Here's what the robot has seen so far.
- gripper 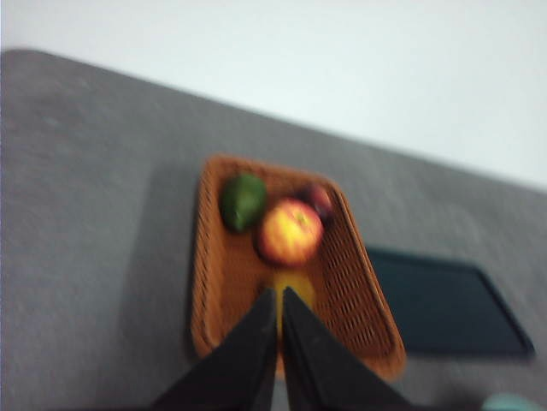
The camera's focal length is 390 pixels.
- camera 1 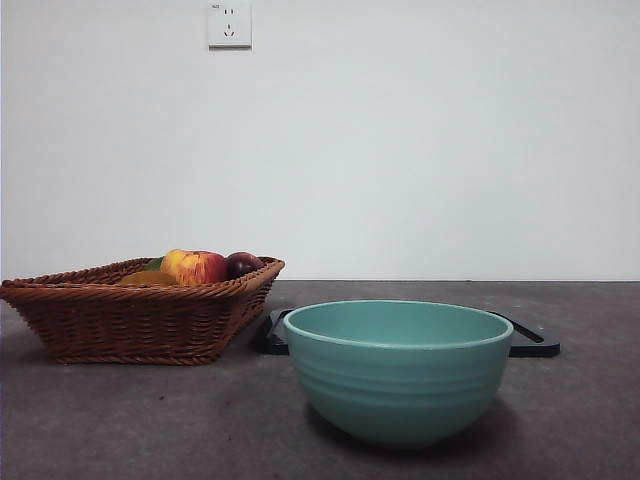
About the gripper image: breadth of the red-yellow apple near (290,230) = 7.0 centimetres
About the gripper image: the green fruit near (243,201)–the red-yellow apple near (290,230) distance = 7.0 centimetres
